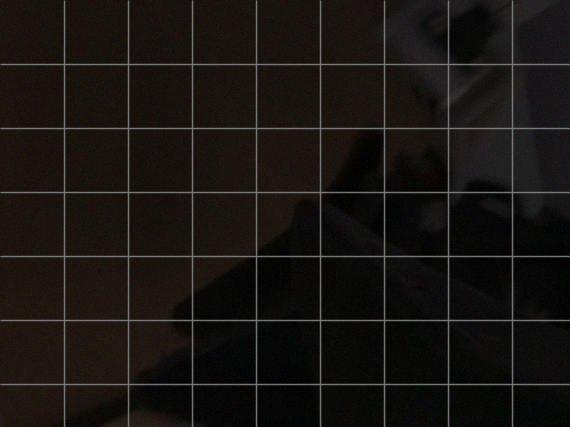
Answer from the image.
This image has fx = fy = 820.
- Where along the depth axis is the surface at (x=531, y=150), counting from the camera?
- about 799 mm
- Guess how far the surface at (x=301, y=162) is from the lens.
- about 509 mm
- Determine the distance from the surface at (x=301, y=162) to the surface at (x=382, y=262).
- about 394 mm
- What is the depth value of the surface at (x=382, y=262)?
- about 116 mm
